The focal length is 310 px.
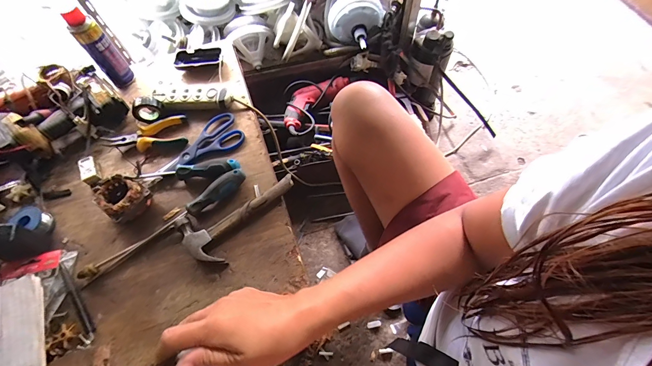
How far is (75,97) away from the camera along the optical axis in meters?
0.63

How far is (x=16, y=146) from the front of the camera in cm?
55.8

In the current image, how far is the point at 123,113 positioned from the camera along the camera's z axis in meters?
0.64

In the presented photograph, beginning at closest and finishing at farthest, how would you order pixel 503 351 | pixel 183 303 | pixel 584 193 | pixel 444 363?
pixel 584 193 → pixel 503 351 → pixel 444 363 → pixel 183 303

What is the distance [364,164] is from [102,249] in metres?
0.46

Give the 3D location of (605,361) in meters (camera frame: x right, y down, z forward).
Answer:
(0.162, 0.104, 0.182)

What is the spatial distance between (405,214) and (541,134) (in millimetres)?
769

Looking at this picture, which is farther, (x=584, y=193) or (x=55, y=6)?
(x=55, y=6)

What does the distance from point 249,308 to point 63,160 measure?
0.57 metres

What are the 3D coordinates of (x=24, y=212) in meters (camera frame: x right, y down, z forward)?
(-0.510, 0.051, 0.530)

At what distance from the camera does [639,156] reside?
184 mm

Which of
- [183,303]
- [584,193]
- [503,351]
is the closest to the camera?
[584,193]

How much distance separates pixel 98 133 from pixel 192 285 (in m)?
0.39

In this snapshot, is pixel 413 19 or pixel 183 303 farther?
pixel 413 19

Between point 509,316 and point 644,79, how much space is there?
1338 mm

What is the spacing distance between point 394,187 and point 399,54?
1.632ft

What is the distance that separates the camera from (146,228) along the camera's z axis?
0.55 m

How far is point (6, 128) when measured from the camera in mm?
560

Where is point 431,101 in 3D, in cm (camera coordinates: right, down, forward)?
(33.8, -26.0, 100.1)

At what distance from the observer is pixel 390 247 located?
0.36m

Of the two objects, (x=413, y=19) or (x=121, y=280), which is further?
(x=413, y=19)

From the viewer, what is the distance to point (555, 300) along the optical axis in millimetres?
209

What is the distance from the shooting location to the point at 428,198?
493 mm
